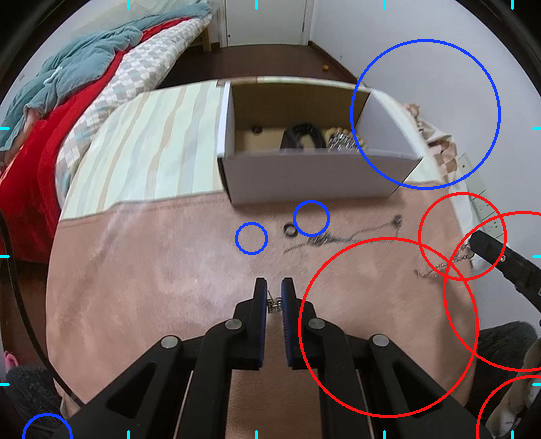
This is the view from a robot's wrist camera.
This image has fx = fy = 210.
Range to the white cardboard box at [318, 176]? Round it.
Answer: 0.17 m.
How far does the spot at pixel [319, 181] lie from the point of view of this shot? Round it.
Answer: 0.18 m.
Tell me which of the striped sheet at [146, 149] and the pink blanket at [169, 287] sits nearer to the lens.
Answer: The pink blanket.
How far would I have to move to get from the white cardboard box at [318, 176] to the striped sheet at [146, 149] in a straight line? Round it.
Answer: 0.23 m.
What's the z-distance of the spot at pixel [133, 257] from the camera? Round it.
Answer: 0.17 m.
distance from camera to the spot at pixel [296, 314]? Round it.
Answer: 0.09 m.
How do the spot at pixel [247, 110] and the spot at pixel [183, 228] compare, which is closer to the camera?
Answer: The spot at pixel [183, 228].
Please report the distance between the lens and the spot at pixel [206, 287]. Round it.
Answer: 0.16 m.
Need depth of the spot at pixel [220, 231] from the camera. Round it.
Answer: 0.19 m.
